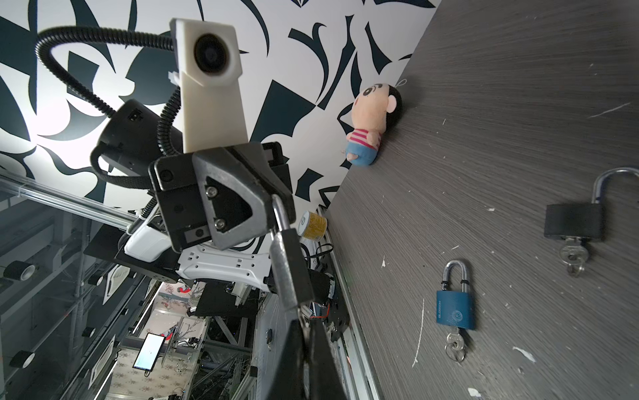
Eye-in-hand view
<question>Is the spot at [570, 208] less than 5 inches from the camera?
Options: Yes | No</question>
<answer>No</answer>
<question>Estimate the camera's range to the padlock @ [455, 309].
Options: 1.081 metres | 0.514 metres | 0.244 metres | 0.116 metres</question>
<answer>0.244 metres</answer>
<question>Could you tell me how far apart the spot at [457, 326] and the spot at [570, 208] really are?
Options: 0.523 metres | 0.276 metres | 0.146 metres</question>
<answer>0.146 metres</answer>
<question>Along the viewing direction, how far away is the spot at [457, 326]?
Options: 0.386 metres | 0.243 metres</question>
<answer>0.243 metres</answer>
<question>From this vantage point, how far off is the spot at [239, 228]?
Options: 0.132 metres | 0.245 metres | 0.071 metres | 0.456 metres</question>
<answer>0.132 metres</answer>
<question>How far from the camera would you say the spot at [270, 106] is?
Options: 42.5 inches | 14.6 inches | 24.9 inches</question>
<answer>24.9 inches</answer>
